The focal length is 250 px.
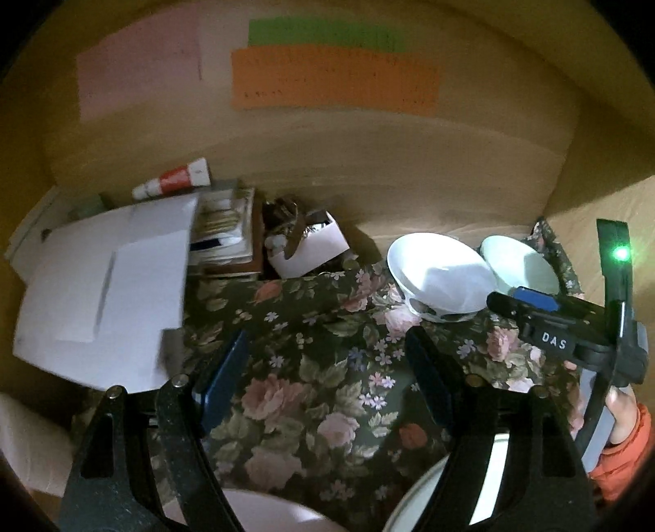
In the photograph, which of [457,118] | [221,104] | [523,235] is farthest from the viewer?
[523,235]

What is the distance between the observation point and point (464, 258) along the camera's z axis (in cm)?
30.8

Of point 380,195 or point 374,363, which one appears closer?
point 374,363

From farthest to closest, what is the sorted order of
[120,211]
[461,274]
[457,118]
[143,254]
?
[461,274], [457,118], [120,211], [143,254]

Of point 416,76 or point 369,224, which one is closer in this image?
point 416,76

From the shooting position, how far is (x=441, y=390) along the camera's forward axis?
0.07 metres

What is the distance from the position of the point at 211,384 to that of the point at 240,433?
0.509 ft

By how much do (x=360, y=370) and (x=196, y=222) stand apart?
0.20 m

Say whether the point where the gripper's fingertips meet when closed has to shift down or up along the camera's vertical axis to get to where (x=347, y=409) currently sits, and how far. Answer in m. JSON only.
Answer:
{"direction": "down", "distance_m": 0.097}

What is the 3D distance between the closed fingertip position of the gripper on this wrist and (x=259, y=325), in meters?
0.09

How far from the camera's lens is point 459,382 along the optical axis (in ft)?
0.23

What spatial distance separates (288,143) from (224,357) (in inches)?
8.14

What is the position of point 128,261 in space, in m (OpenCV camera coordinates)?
(-0.133, -0.002, 0.130)

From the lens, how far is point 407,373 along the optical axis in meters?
0.23

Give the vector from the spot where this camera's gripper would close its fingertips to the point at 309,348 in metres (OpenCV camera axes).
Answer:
(-0.017, 0.051, 0.111)

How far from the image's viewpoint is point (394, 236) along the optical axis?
13.14 inches

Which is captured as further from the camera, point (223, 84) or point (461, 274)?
point (461, 274)

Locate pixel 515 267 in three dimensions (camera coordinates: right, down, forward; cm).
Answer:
(31.2, 0.7, 32.9)

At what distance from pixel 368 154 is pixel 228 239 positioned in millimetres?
169

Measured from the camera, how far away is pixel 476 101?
0.20m

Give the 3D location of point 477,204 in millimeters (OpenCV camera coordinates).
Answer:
(225, -88, 318)

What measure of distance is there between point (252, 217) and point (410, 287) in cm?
21.7

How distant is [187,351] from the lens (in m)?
0.17

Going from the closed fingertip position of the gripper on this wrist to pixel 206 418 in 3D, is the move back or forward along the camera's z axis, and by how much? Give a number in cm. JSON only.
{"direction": "back", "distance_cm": 6.8}

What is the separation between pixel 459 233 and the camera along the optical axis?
0.35m

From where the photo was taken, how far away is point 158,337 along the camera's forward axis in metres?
0.10

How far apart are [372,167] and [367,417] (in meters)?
0.25
